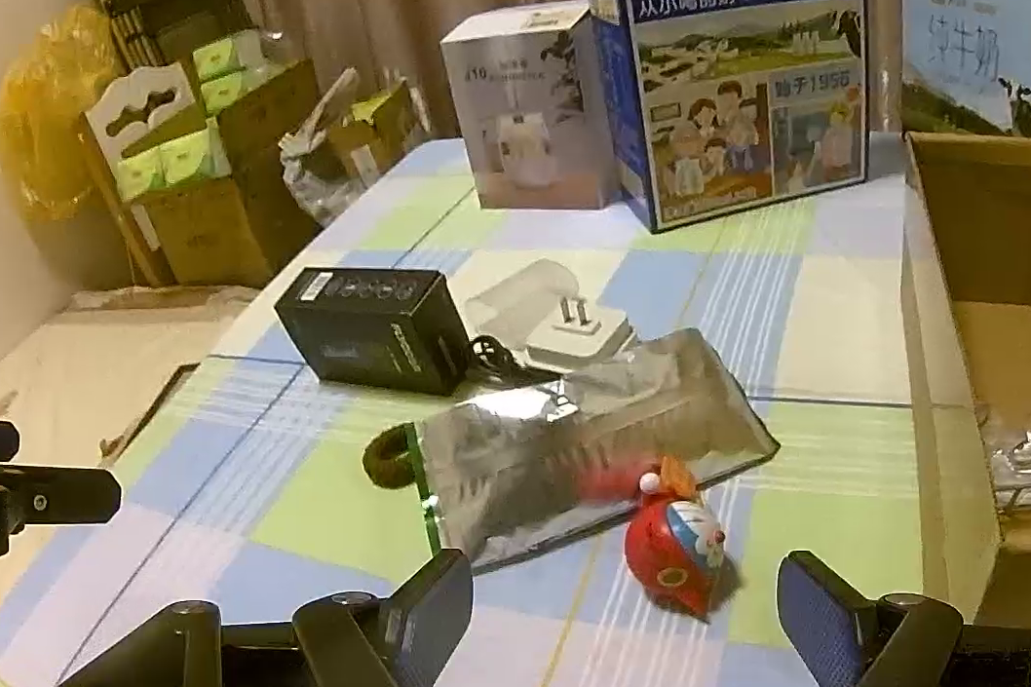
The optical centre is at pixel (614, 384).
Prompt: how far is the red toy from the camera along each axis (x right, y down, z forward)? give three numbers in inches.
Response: (0.8, 2.5, 12.5)

